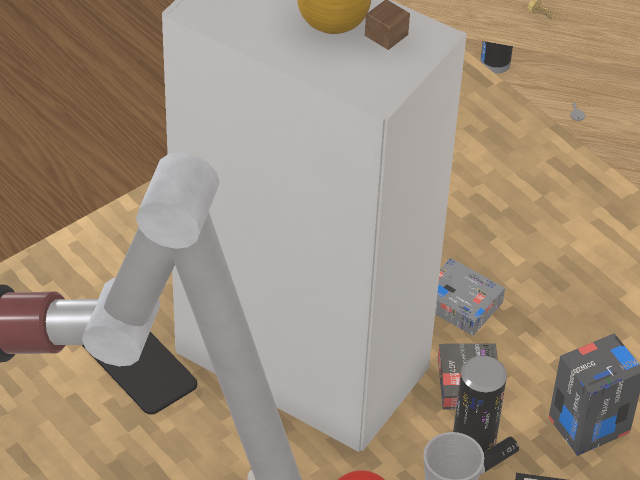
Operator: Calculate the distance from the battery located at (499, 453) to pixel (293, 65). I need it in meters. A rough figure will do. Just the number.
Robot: 0.6
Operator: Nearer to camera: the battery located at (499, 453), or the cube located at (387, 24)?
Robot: cube
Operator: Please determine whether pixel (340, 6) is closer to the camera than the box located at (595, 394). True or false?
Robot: True.
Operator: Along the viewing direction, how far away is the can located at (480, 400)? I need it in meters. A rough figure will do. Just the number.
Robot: 2.3
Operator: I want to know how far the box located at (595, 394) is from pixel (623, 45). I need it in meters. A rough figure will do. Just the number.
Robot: 1.2
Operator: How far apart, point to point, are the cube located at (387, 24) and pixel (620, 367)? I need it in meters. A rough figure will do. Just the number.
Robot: 0.6
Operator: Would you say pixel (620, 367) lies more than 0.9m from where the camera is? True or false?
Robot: True.
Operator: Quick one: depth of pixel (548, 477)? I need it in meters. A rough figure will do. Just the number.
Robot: 2.3
